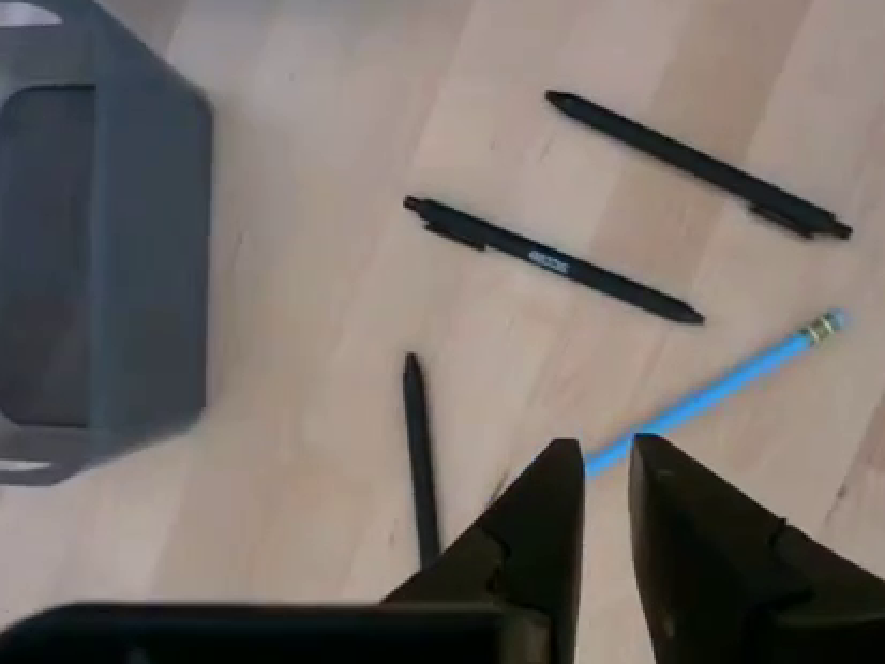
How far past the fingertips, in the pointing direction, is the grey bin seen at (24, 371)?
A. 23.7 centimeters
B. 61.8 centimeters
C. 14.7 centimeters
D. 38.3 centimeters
A
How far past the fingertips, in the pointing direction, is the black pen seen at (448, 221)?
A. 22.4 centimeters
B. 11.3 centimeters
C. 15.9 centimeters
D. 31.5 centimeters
A
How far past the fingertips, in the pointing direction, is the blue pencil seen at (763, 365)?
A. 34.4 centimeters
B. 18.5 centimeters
B
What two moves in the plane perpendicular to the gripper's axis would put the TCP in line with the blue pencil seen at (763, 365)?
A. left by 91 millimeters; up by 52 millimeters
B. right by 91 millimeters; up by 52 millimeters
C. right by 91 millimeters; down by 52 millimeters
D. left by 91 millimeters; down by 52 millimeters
C
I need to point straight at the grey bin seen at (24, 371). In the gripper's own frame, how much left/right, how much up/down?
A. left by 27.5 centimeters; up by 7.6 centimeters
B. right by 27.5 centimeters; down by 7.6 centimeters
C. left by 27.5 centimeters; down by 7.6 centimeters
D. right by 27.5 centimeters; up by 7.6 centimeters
C
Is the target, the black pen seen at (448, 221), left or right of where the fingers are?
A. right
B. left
B
